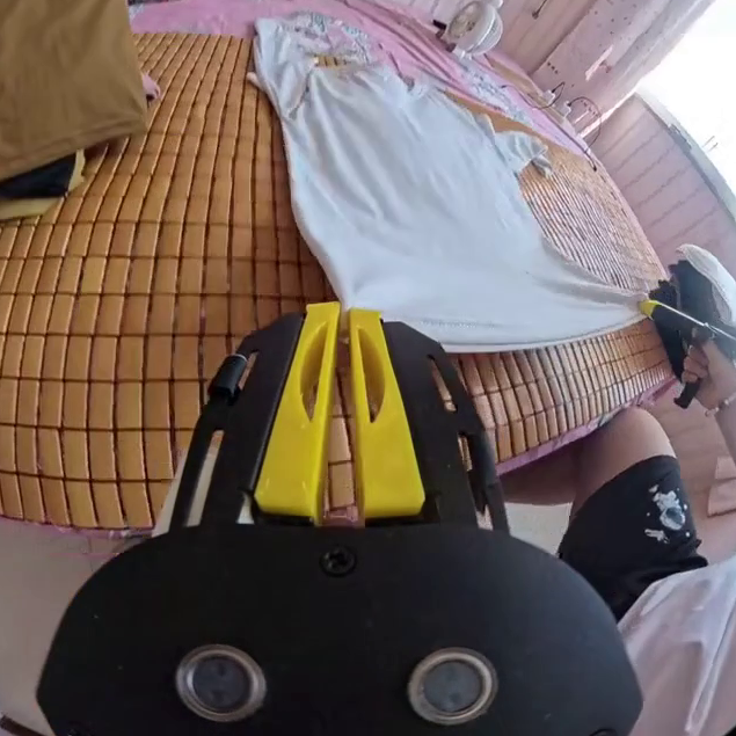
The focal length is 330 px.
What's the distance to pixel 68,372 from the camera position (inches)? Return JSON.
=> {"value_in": 8.5}
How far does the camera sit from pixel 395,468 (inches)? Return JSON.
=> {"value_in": 2.9}
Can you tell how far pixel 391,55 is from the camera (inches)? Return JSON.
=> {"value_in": 25.5}
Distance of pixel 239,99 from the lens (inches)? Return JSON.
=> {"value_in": 14.8}
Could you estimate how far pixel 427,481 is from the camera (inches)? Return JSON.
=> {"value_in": 2.8}
